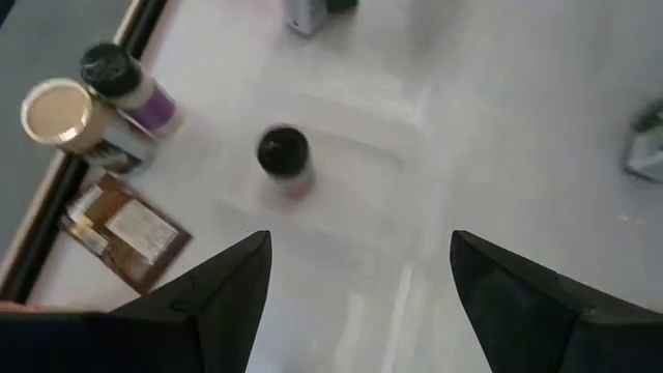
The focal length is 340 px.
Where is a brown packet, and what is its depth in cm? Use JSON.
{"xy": [125, 233], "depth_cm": 35.7}
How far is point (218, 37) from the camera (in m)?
0.425
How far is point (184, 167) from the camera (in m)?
0.388
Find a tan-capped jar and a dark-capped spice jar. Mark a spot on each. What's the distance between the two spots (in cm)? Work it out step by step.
Tan-capped jar: pixel (62, 112), depth ≈ 28.2 cm
Dark-capped spice jar: pixel (282, 151), depth ≈ 27.7 cm
Difference in the image plane ≈ 19.1 cm
Depth difference = 28.2 − 27.7 = 0.5 cm
Total distance = √(difference in the image plane² + depth difference²) = √(19.1² + 0.5²) = 19.1 cm
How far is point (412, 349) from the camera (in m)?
0.347
